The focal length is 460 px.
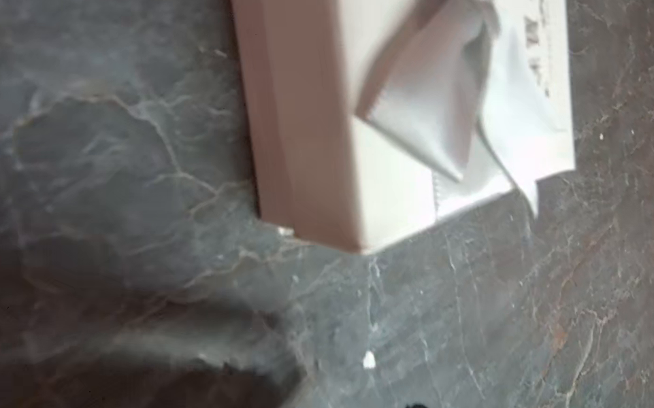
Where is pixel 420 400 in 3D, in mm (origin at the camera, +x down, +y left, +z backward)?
(53, -28, -136)

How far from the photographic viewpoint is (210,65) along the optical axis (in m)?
0.091

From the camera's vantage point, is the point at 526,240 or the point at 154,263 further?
the point at 526,240

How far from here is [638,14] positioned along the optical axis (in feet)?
0.730

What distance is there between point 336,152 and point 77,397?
5.8 cm

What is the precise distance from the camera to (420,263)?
0.434 feet

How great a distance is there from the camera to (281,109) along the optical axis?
0.284ft

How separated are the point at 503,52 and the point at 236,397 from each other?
8.5cm

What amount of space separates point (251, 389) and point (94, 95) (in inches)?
2.48

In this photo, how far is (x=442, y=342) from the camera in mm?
140

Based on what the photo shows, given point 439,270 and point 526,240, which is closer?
point 439,270

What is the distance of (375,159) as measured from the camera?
77 millimetres

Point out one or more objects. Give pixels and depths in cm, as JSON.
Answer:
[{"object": "white jewelry box", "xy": [308, 49], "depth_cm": 7.7}]

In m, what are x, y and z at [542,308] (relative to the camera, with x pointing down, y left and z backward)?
(0.038, -0.085, -0.177)

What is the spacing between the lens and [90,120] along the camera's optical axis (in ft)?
0.260

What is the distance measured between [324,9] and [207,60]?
3.0 cm

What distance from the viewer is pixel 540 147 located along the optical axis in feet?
0.326

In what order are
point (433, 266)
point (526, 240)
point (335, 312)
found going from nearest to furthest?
point (335, 312), point (433, 266), point (526, 240)
